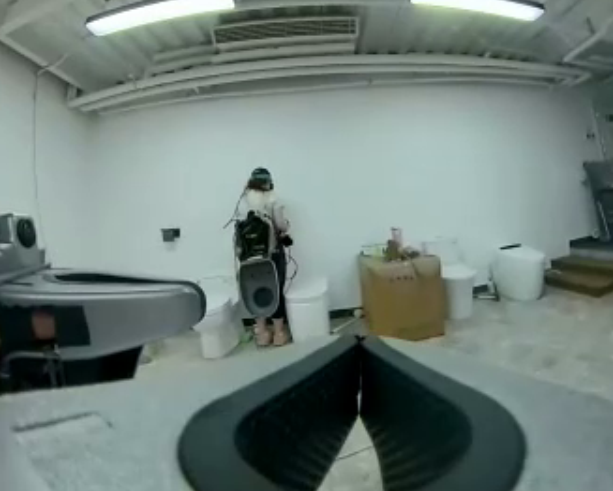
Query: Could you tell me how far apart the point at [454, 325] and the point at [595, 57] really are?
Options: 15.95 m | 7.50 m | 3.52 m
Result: 3.52 m
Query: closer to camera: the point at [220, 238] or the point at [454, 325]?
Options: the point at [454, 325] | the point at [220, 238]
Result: the point at [454, 325]
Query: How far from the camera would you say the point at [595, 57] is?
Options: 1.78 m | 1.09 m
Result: 1.78 m
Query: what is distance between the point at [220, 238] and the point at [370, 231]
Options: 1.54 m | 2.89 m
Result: 1.54 m
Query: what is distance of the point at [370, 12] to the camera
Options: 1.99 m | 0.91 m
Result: 1.99 m
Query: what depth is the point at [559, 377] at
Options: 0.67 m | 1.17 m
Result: 1.17 m
